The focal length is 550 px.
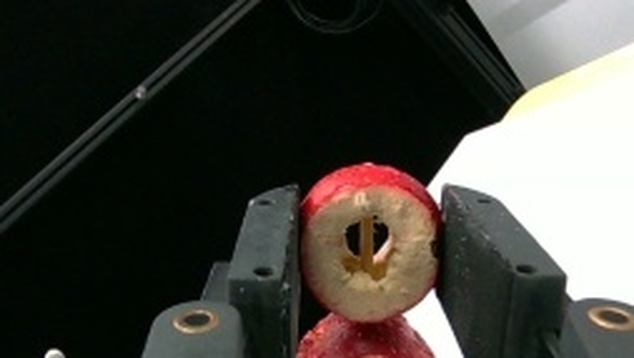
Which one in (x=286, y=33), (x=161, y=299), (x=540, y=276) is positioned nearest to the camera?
(x=540, y=276)

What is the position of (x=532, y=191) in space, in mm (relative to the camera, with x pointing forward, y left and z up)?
(386, -154, -9)

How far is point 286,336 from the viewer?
7.8 centimetres

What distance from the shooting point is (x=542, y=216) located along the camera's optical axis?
348 millimetres

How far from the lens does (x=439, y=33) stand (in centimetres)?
152.5

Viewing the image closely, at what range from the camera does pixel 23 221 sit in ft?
3.943

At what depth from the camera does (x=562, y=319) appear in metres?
0.074

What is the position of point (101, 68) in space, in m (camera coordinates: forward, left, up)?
(1.315, 0.516, 0.263)

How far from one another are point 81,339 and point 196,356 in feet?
4.440

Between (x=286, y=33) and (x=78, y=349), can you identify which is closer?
(x=78, y=349)

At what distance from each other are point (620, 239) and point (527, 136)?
21.1 centimetres

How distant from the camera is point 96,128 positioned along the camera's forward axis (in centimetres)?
126.6

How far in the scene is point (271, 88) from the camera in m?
1.498

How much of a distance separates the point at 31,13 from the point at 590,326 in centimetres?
143.7

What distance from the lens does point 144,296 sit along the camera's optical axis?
1319 millimetres

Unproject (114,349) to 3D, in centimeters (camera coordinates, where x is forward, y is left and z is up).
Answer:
(128.2, 48.3, -40.7)

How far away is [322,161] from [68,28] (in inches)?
28.21

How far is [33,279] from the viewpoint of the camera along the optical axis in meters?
1.219

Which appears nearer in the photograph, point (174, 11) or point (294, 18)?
point (174, 11)

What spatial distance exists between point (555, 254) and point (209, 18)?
4.225 ft

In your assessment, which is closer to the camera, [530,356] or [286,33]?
[530,356]

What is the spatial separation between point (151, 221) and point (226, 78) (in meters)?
0.419

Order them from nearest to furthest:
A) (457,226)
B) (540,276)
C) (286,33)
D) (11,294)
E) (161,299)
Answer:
(540,276)
(457,226)
(11,294)
(161,299)
(286,33)
